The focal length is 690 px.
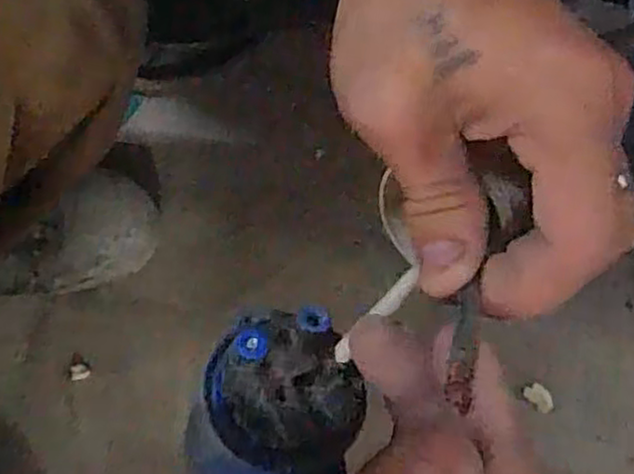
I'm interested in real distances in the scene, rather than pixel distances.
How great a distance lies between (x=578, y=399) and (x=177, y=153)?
15.62 inches

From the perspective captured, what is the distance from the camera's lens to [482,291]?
0.184 meters

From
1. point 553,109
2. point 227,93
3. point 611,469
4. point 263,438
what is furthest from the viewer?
point 227,93

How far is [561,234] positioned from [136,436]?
19.16 inches

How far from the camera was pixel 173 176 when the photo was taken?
616 millimetres

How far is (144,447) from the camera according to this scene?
1.901ft

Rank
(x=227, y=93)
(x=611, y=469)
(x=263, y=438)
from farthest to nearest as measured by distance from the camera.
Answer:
(x=227, y=93) → (x=611, y=469) → (x=263, y=438)

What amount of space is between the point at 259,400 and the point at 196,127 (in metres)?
0.445

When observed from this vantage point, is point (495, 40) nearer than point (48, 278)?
Yes

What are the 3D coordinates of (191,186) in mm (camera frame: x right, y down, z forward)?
(-110, -46, 616)

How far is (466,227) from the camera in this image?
18.7cm

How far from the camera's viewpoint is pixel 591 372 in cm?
56.5

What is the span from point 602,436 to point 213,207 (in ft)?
1.224

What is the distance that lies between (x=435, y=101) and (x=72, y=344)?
1.647 ft

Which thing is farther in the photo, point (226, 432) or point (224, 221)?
point (224, 221)

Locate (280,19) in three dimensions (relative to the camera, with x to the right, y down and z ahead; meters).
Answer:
(-0.032, -0.189, 0.580)

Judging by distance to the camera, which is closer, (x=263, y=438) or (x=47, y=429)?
(x=263, y=438)

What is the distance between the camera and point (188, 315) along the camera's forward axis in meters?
0.609

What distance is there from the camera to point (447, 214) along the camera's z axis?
18.8 cm

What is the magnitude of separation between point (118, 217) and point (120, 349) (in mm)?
120

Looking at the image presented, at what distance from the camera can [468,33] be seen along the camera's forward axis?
162 mm

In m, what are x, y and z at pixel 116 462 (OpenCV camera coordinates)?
(-0.156, 0.173, 0.574)

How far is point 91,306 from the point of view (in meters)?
0.606
